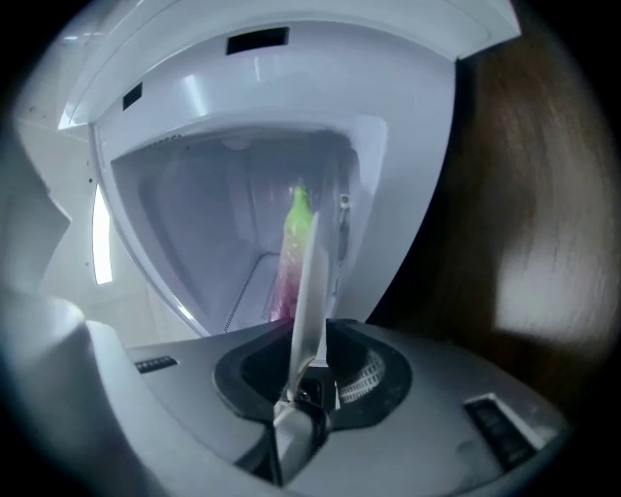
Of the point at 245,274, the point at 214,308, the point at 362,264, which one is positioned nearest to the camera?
the point at 362,264

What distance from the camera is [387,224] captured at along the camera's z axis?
0.066m

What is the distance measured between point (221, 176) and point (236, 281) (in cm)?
20.4

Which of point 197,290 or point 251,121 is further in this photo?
point 197,290

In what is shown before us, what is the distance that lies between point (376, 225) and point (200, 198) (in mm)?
213

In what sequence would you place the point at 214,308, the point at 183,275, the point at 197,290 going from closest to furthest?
the point at 183,275, the point at 197,290, the point at 214,308

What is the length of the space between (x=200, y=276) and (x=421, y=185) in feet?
0.809

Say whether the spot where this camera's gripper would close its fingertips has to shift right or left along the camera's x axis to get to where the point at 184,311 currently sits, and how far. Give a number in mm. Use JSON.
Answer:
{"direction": "left", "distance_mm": 157}

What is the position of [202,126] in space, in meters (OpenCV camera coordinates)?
(-0.065, -0.071, 0.060)

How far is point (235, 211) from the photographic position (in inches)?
10.75

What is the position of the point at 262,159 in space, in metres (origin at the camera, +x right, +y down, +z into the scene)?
(-0.098, -0.172, 0.259)

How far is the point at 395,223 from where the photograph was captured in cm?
6.5

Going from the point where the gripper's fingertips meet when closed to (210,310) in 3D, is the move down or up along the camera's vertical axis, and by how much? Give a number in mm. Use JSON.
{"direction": "down", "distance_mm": 46}

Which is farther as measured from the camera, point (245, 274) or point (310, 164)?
point (245, 274)

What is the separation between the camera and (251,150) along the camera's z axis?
243 millimetres

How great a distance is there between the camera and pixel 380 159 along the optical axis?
50 mm

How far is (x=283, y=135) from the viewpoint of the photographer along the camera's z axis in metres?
0.105

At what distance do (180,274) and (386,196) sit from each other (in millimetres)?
207

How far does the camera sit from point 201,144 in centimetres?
11.0

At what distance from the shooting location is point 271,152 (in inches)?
9.77

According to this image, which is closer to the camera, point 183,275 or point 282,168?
point 183,275

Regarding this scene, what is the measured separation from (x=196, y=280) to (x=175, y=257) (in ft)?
0.163

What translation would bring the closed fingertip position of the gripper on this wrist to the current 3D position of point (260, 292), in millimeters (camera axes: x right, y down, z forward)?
(-109, 53, 208)

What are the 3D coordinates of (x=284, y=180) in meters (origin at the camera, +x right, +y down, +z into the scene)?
(-0.056, -0.138, 0.289)

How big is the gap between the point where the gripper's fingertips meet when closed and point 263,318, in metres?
0.210

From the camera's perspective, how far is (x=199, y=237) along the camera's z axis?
17.2cm

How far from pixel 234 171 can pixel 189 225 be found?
0.458ft
